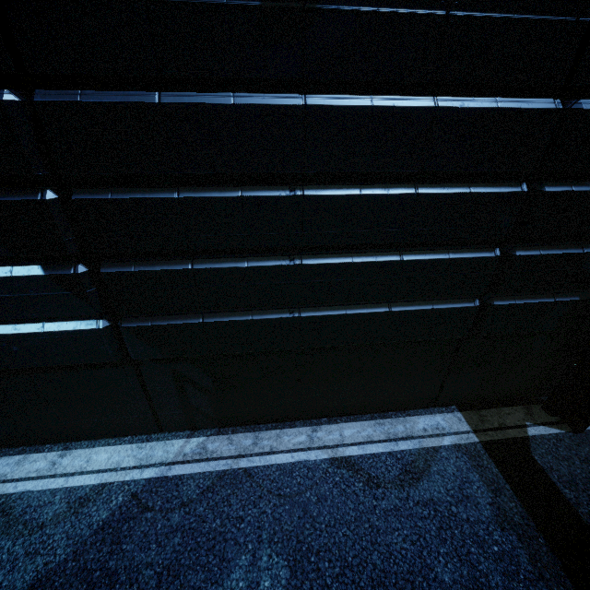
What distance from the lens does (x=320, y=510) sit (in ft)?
16.6

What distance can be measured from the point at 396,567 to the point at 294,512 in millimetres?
1698

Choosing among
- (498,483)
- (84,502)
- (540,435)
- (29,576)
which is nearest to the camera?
(29,576)

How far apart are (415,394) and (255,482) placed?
3729 millimetres

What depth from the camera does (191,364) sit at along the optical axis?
5242 millimetres

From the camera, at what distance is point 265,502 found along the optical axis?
16.9ft

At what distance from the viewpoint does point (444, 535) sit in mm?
4781

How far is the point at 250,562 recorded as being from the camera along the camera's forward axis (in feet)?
14.6

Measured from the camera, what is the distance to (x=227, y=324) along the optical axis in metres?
4.60

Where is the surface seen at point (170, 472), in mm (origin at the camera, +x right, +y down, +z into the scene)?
(-2349, 3337, 5547)

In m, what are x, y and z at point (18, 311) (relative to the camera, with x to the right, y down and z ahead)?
(-3.81, 0.22, 4.07)

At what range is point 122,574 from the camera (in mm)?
4336

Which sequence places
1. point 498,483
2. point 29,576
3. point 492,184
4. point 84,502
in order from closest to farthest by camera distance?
point 492,184, point 29,576, point 84,502, point 498,483

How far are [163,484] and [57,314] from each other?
3.52 meters

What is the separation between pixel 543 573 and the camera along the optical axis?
4.40m

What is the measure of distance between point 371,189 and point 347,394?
13.7ft

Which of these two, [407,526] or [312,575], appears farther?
[407,526]

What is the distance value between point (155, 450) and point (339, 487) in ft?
12.0

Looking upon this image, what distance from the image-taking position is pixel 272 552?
4570 millimetres

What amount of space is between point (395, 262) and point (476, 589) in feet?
15.9

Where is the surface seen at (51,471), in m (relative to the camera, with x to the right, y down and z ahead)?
(-4.58, 3.31, 5.54)

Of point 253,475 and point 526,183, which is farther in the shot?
point 253,475

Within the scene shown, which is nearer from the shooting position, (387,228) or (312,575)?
(387,228)
